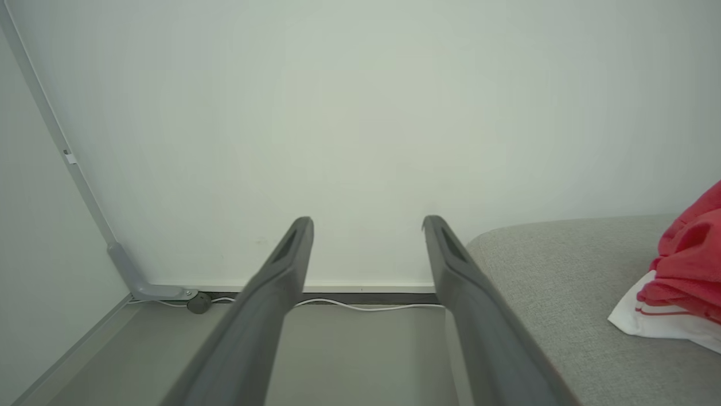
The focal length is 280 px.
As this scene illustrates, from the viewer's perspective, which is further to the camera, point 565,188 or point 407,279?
point 407,279

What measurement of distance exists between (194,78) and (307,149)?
24.1 centimetres

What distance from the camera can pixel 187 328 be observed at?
0.68 meters

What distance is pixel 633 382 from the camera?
192mm

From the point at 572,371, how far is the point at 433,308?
462mm

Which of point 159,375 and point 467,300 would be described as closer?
point 467,300

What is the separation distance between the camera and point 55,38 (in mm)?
495

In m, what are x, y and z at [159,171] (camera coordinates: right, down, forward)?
(-0.434, -0.067, 0.603)

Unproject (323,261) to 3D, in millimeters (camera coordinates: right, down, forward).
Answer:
(-88, 136, 669)

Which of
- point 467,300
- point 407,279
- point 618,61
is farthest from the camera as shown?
point 407,279

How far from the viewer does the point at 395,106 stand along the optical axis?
0.50 metres

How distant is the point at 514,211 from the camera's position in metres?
0.56

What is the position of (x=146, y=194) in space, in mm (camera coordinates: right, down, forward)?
(-485, -18, 630)

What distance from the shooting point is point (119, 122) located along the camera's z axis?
0.56 metres

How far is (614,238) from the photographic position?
32.9 centimetres

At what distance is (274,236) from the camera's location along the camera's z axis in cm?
65.0

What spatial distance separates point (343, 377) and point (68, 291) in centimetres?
60.7

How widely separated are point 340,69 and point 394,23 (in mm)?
111

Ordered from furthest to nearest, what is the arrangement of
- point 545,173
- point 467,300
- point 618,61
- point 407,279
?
1. point 407,279
2. point 545,173
3. point 618,61
4. point 467,300

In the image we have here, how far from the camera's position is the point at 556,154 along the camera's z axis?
1.666 feet

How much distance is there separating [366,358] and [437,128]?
1.529 ft

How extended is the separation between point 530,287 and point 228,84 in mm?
563
